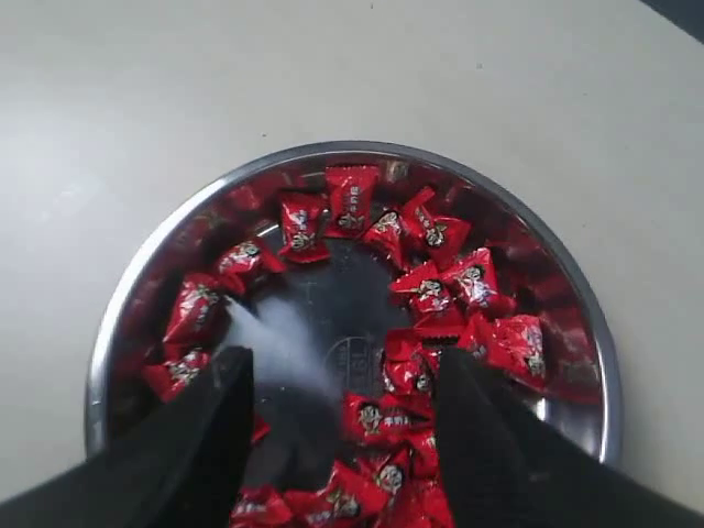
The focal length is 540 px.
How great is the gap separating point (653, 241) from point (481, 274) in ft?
0.368

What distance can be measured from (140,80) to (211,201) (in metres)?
0.125

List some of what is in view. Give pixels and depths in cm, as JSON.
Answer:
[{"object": "steel bowl", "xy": [130, 298], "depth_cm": 24.6}]

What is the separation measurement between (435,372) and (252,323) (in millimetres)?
96

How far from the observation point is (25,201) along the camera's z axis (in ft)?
1.006

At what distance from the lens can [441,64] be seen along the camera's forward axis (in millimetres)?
358

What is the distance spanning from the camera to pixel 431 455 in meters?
0.237

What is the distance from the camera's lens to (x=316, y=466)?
25.2 centimetres

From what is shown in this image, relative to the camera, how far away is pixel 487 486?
85 mm

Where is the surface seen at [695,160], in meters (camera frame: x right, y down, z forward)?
(0.212, -0.050, 0.337)

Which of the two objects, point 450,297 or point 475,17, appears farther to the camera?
point 475,17

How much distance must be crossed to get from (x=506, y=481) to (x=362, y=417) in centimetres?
17.1

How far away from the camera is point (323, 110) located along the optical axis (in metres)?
0.340

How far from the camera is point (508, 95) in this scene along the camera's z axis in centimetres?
35.0

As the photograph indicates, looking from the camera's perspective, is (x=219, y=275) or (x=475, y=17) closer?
(x=219, y=275)

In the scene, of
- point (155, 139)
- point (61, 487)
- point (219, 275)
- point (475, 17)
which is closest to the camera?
point (61, 487)

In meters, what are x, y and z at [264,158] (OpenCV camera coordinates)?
(-0.045, -0.043, 0.281)

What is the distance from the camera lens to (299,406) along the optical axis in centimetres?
26.4
